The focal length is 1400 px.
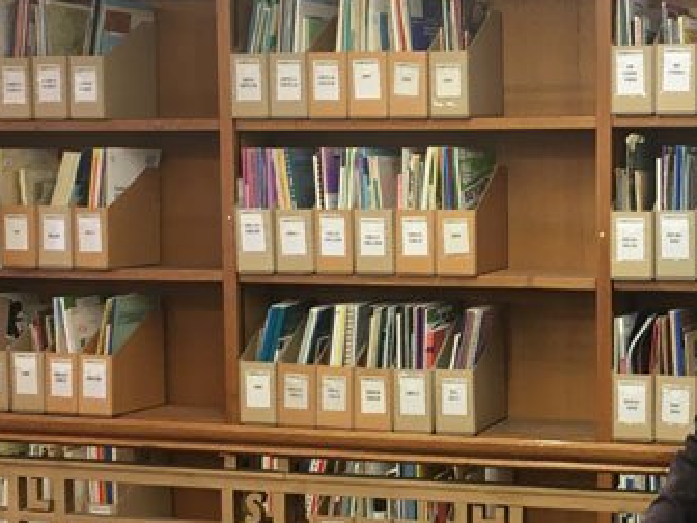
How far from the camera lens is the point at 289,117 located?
392 cm

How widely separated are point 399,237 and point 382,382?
0.40 meters

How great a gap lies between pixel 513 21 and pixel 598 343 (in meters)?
0.97

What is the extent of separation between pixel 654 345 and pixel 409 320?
697 mm

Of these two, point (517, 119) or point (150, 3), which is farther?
point (150, 3)

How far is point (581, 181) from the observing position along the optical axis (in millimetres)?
3941

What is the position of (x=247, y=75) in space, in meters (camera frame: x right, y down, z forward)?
(-0.27, -0.50, 3.93)

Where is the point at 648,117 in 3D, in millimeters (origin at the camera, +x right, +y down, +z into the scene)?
(766, -373, 3543)

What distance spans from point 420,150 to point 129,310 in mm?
969

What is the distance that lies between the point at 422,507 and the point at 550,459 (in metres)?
1.70

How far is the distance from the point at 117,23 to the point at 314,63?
71 cm

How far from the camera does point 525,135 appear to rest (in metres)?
3.98

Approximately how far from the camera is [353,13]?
12.7ft

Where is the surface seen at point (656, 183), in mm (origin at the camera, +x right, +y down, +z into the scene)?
(795, -204, 3573)

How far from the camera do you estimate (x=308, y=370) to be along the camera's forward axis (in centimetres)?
392

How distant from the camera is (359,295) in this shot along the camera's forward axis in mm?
4167

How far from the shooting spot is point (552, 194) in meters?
3.97

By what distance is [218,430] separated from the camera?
8.39 feet

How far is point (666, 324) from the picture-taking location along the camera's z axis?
3.60m
